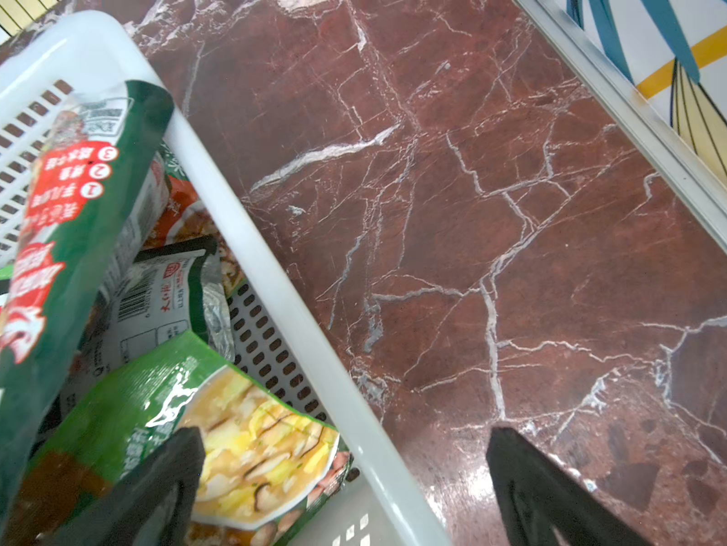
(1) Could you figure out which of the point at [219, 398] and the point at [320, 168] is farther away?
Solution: the point at [320, 168]
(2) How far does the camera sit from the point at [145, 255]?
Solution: 0.219 meters
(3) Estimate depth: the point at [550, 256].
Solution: 0.216 meters
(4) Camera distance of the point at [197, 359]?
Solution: 0.136 meters
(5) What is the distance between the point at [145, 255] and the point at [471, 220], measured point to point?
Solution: 0.243 meters
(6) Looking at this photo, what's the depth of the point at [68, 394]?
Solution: 0.163 meters
